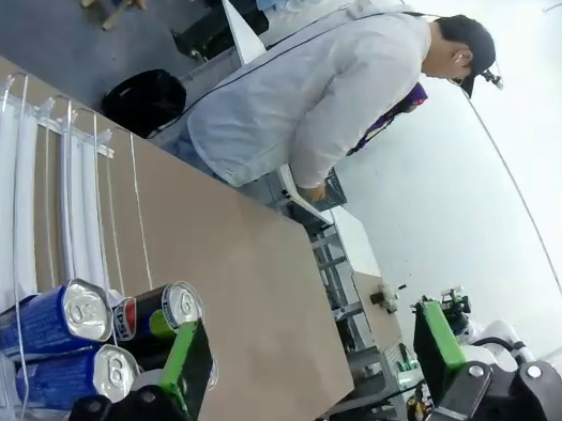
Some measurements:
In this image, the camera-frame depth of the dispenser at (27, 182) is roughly 40 centimetres.
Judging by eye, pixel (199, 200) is 79 centimetres from the camera.
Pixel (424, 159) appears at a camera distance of 485 centimetres.
